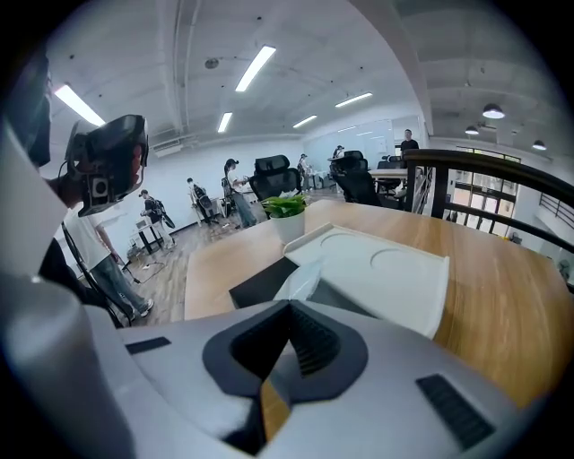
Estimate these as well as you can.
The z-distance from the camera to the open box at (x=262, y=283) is 8.6 inches.
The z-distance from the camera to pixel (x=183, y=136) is 122.6 inches.
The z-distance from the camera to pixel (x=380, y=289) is 5.6 inches.
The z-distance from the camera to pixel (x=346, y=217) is 21.3 inches.
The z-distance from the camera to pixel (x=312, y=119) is 184.8 inches.
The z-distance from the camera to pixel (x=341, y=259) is 8.2 inches.
